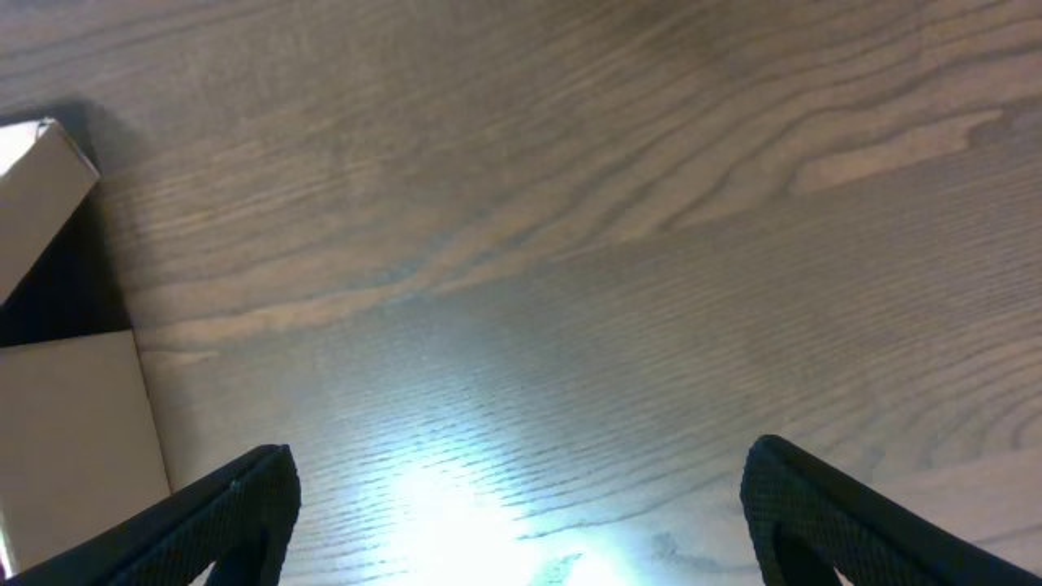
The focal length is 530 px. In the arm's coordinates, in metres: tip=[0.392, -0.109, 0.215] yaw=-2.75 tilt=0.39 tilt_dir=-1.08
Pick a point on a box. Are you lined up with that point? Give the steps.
Box: pixel (82, 458)
Spot straight below the gripper: (534, 333)
Error right in the image ~ -0.241 m
Error up in the image ~ -0.063 m
Image right, in the arm's axes = (cos(yaw), sin(yaw)) = (cos(-2.75), sin(-2.75)) = (-0.924, -0.382)
Image up, in the arm's axes = (-sin(yaw), cos(yaw)) = (0.382, -0.924)
Move = error right * image right + error up * image up = -0.241 * (-0.924, -0.382) + (-0.063) * (0.382, -0.924) = (0.199, 0.150) m
Target = tip + move = (0.392, -0.109) + (0.199, 0.150) = (0.591, 0.041) m
Distance to move = sqrt(0.199**2 + 0.150**2) = 0.249 m
Lined up (within 0.02 m)? 0.249 >= 0.02, so no
